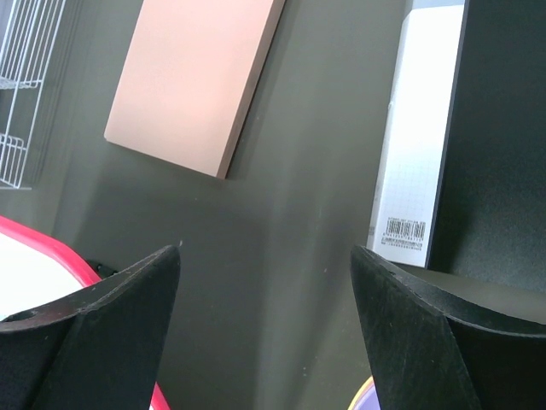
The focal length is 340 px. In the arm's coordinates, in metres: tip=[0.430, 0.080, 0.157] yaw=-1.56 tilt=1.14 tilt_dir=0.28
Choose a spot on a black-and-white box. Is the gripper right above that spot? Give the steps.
Black-and-white box: at (418, 128)
Where the gripper would land: (351, 263)
Offset right in the picture ≈ 0.059 m
Offset up in the picture ≈ 0.094 m
Picture right, in the arm's axes = (cos(yaw), sin(yaw)) = (cos(-1.56), sin(-1.56)) = (0.011, -1.000)
Picture up, in the arm's axes = (-sin(yaw), cos(yaw)) = (1.000, 0.011)
Move = offset right × picture right + offset up × picture up = 0.059 × (0.011, -1.000) + 0.094 × (1.000, 0.011) = (0.095, -0.058) m
New position = tip + move = (0.430, 0.080) + (0.095, -0.058) = (0.525, 0.022) m
Length of the move = √(0.095² + (-0.058)²) = 0.111 m
Lined up (within 0.02 m)? 0.111 ≥ 0.02, so no
